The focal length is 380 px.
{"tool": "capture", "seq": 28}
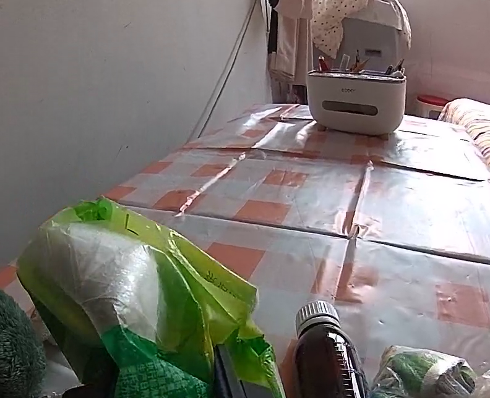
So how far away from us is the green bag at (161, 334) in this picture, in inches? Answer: Roughly 4.1in
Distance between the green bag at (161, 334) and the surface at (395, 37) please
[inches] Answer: Roughly 84.2in
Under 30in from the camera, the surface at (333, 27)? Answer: No
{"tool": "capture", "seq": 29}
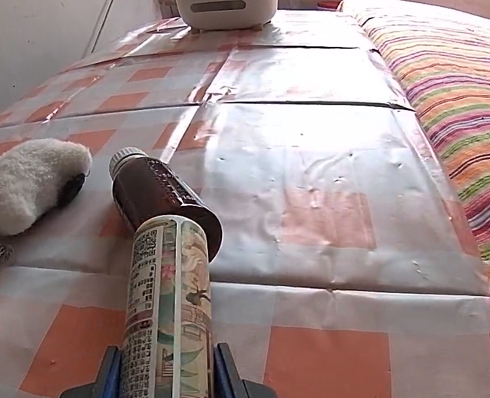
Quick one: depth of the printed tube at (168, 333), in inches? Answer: Roughly 4.0in
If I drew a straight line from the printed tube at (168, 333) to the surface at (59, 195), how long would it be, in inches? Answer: Roughly 7.7in
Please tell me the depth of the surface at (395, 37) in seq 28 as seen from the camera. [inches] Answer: Roughly 71.9in
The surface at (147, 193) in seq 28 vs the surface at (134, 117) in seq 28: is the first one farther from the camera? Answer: No
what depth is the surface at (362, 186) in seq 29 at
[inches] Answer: Roughly 10.3in
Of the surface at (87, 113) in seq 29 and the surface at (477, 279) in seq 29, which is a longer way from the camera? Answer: The surface at (87, 113) in seq 29
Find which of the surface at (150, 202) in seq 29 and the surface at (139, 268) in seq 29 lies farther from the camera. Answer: The surface at (150, 202) in seq 29
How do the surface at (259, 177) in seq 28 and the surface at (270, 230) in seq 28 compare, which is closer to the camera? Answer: The surface at (270, 230) in seq 28
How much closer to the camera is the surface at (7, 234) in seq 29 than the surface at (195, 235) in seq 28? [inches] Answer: 7.5in
